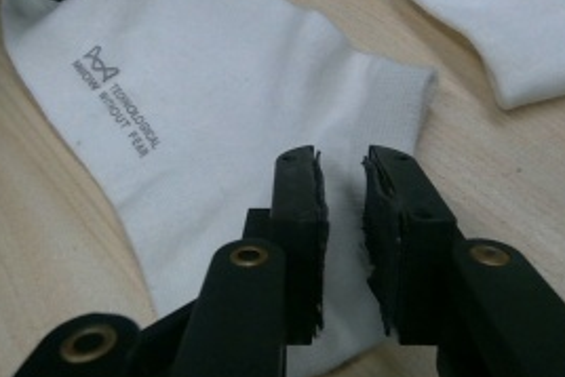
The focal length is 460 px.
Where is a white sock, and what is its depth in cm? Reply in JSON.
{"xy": [190, 76], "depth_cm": 14.1}
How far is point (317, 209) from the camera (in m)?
0.075
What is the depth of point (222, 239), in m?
0.100
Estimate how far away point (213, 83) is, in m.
0.139
